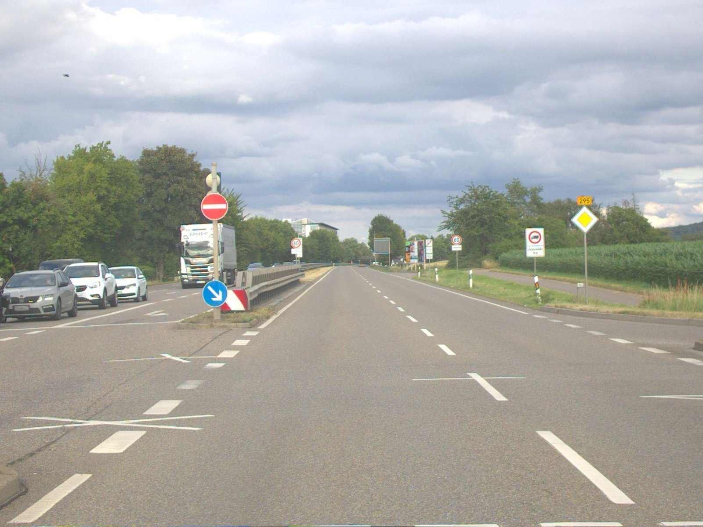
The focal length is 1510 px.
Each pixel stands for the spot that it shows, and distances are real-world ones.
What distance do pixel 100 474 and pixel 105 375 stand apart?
9262 mm

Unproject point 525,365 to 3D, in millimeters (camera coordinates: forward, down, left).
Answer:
(21945, 1474, -2539)

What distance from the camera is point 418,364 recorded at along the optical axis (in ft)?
71.8

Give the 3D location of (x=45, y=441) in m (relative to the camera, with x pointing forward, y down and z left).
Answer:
(12.60, 1.48, 2.56)

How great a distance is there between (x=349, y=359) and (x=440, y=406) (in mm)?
7054

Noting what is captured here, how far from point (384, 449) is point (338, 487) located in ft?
6.75

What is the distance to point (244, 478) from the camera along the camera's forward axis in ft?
34.7

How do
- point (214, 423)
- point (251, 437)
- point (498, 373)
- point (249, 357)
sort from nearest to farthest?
point (251, 437), point (214, 423), point (498, 373), point (249, 357)

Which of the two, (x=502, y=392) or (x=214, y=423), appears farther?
(x=502, y=392)

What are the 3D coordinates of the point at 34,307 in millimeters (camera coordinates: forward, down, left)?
(41444, 1192, 8727)

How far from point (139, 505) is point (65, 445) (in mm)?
3181

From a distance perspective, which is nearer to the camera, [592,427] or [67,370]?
[592,427]

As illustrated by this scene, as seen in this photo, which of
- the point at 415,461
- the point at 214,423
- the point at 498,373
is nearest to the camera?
the point at 415,461

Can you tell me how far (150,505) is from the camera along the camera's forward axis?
369 inches

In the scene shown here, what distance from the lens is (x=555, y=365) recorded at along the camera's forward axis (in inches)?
861

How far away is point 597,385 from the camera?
1856 cm

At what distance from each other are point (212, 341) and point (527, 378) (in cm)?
901

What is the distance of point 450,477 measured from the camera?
34.8ft

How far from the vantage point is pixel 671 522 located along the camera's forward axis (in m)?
8.79

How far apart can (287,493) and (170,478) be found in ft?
3.60

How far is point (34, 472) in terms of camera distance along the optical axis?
10.7 metres

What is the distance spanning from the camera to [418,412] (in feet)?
49.7
